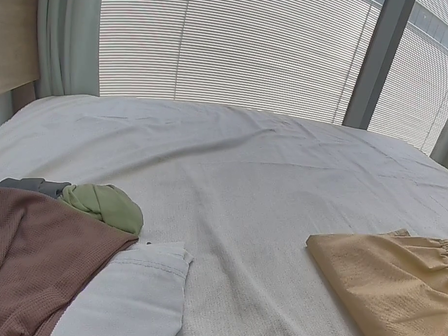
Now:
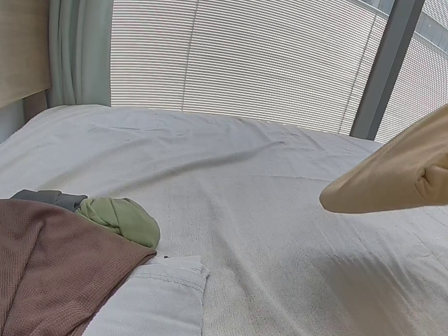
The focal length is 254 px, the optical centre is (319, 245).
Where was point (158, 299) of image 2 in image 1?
[137, 285]
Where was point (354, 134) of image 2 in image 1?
[347, 123]
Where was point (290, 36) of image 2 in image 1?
[282, 24]
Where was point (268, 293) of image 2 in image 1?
[253, 279]
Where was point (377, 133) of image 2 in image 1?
[370, 122]
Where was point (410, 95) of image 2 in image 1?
[403, 86]
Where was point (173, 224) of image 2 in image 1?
[157, 210]
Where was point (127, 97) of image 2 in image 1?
[117, 87]
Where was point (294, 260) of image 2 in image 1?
[281, 246]
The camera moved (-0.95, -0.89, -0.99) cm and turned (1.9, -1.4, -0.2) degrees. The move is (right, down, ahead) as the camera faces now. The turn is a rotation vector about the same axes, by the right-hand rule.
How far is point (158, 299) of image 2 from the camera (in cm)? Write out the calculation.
In image 1: (137, 285)
Lens distortion: too large to triangulate
Estimated depth ≈ 21.7 cm
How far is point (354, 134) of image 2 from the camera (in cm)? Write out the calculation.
In image 1: (347, 123)
Lens distortion: too large to triangulate
Estimated depth ≈ 145.9 cm
